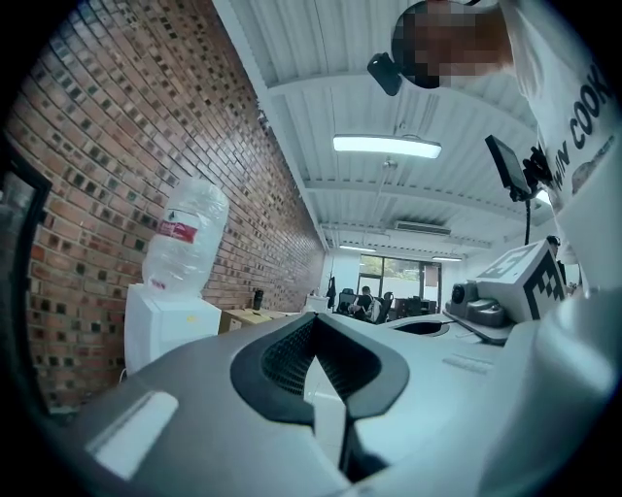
Question: Could you estimate how far point column 440, row 178 is from the camera? Use a full sentence.
Answer: Point column 440, row 178 lies at roughly 1.82 meters from the camera.

Question: whats closer to the camera point column 201, row 255 or point column 281, row 279
Use a full sentence.
Answer: Comparing how far point column 201, row 255 and point column 281, row 279 are from the camera, the nearer is point column 201, row 255.

Question: From the camera's viewpoint, is point column 186, row 266 closer in than point column 282, row 128?
Answer: Yes.

